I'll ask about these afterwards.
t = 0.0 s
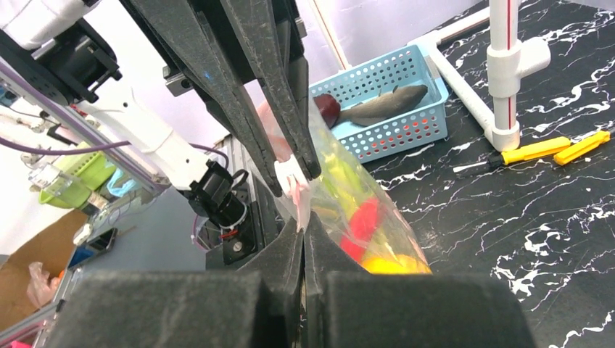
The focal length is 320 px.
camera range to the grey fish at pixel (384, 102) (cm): 60.9
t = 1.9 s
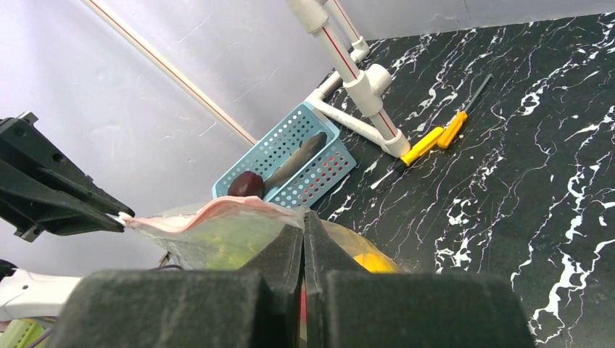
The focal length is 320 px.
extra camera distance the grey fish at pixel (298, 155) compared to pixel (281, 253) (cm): 58.0
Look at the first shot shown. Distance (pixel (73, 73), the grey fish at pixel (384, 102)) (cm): 49.3
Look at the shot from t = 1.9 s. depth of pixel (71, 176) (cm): 27.7
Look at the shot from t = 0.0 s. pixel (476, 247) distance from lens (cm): 39.6
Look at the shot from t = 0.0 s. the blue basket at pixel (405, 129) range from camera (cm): 51.8
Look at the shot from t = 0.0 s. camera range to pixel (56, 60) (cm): 37.1
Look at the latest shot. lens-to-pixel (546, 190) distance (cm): 36.2
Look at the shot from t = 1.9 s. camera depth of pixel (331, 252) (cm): 9.4
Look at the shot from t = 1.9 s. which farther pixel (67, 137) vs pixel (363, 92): pixel (67, 137)
